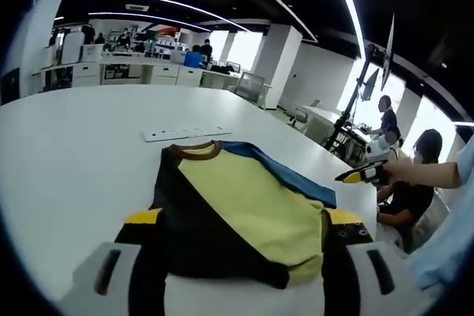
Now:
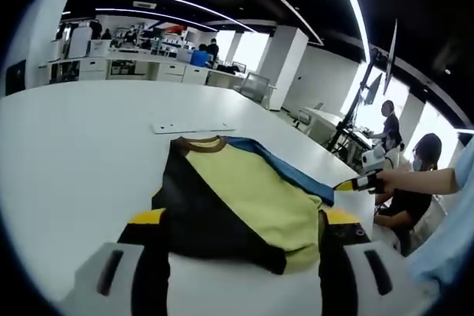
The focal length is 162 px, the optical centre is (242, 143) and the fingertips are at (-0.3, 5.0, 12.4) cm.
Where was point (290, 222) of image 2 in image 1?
[291, 234]
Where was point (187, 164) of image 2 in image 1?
[179, 175]
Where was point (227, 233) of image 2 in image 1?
[225, 251]
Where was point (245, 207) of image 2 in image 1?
[243, 221]
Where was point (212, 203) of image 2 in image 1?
[207, 217]
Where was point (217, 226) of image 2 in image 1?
[213, 243]
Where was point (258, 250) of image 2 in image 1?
[258, 268]
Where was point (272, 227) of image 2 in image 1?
[272, 241]
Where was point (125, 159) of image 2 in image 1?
[116, 171]
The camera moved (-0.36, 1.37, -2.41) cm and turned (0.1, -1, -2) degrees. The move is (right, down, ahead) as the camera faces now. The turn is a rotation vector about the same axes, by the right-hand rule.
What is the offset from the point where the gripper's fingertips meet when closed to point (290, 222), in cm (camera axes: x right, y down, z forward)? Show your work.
In image 1: (291, 234)
Lens distortion: too large to triangulate
Depth by eye ≈ 24.6 cm
Right of the camera ≈ 8.3 cm
Down from the camera ≈ 13.6 cm
Offset = (right, down, depth) − fingertips = (8.3, 13.6, 24.6) − (-0.3, 5.0, 12.4) = (8.6, 8.6, 12.2) cm
Between the fingers? no
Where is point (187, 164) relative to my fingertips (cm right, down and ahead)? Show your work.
In image 1: (179, 175)
Lens distortion: small
Corrected for the turn = (179, 175) rotated by (-0.1, 1, 2) degrees = (181, 173)
Disparity in y = 173 − 164 = 9 px, too small to triangulate
Depth by eye ≈ 30.7 cm
Right of the camera ≈ -11.0 cm
Down from the camera ≈ 4.3 cm
Offset = (right, down, depth) − fingertips = (-11.0, 4.3, 30.7) − (-0.3, 5.0, 12.4) = (-10.7, -0.7, 18.3) cm
Between the fingers? no
